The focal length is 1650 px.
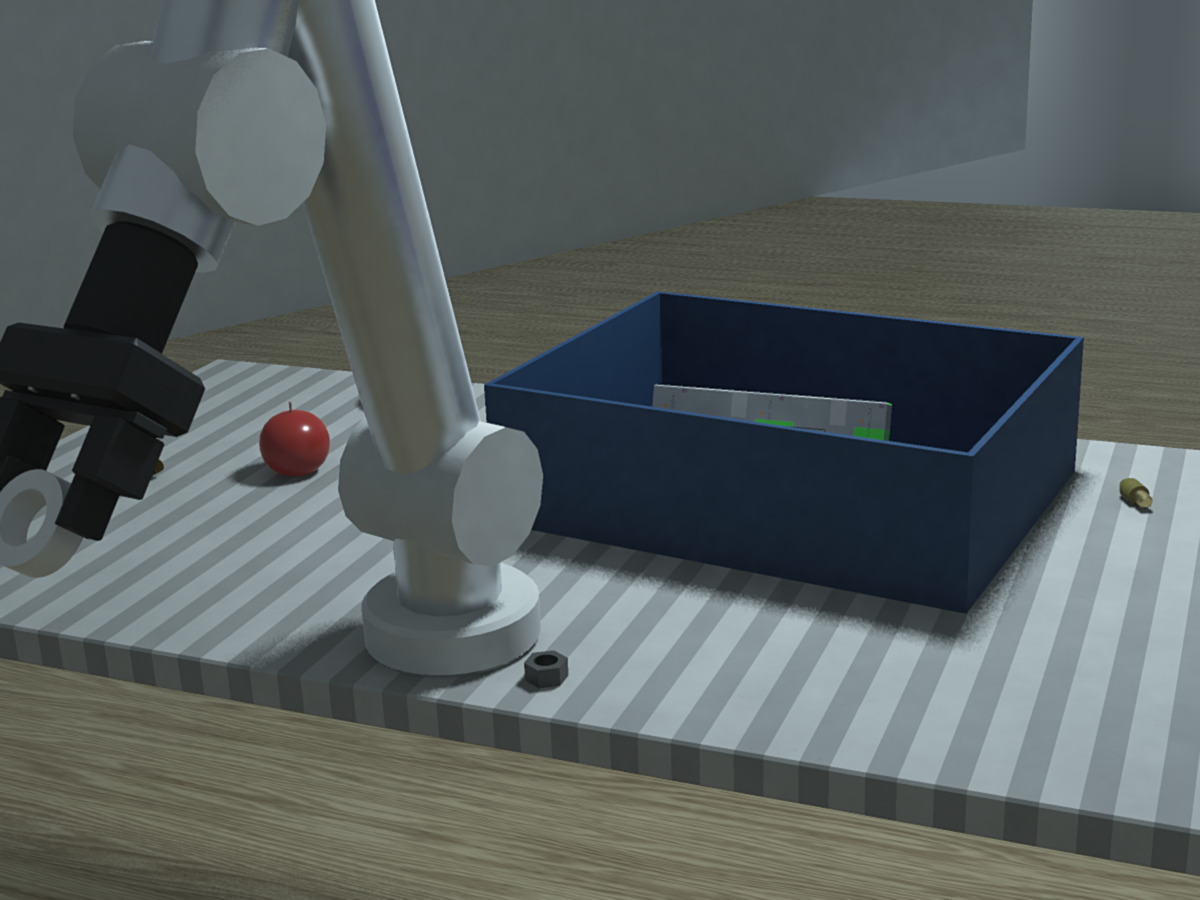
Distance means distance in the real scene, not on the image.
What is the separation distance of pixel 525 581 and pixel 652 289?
370.9 cm

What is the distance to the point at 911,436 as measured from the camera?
1.470m

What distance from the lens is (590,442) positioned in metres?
1.281

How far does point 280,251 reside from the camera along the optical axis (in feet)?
15.345

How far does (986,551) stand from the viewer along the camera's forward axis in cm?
119.2

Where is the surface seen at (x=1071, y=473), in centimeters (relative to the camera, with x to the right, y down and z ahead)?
(40.1, 2.0, 140.0)

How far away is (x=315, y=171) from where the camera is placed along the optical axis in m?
0.929

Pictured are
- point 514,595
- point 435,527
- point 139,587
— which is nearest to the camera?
point 435,527

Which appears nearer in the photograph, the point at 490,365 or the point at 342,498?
the point at 342,498

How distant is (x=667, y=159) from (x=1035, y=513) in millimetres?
4279

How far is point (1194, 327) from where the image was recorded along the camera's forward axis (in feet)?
13.988

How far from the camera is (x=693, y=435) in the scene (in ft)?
4.043

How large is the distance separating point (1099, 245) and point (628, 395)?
3.928 metres

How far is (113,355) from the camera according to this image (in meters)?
0.840

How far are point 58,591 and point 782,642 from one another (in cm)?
55.8

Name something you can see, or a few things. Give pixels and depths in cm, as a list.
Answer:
- nut [546, 669]: 108.8 cm

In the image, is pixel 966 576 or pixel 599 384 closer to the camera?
pixel 966 576

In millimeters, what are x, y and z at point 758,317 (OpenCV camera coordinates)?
(145, -121, 1507)
